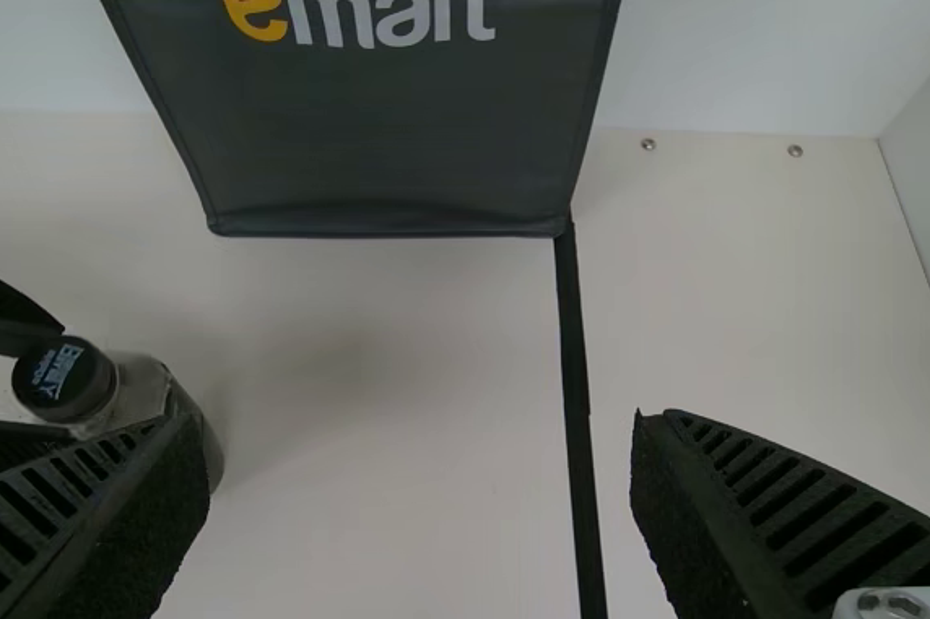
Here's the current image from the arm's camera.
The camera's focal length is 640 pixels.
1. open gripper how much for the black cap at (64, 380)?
about 3.9 cm
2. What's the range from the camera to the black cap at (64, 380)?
about 29.1 cm
